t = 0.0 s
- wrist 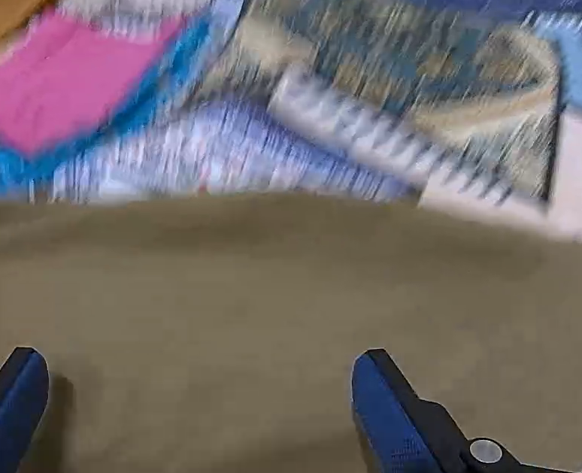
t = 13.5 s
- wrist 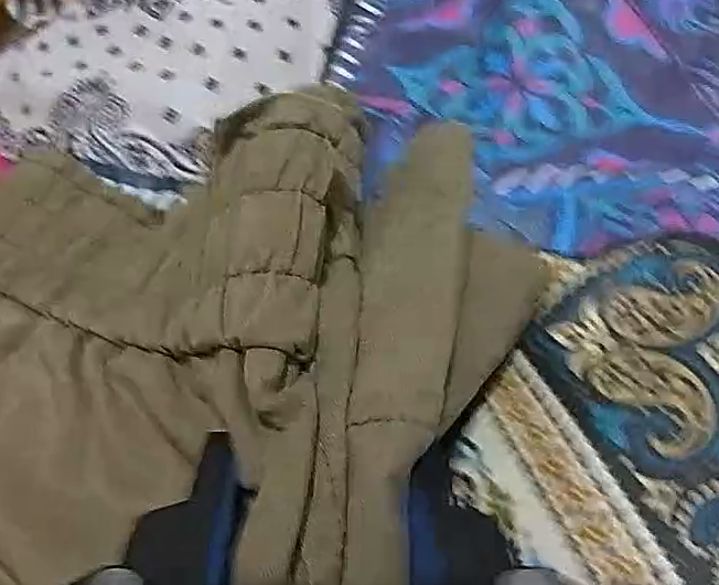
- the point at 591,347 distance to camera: 13.9 cm
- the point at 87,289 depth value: 16.0 cm
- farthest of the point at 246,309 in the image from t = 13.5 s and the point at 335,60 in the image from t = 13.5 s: the point at 335,60 in the image from t = 13.5 s
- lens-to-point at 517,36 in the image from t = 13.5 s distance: 28.8 cm
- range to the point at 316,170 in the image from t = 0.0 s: 21.1 cm
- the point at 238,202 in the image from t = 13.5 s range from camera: 13.8 cm
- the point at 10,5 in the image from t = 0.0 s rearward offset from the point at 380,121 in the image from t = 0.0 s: 35.1 cm
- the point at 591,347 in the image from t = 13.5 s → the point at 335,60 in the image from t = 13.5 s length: 23.4 cm
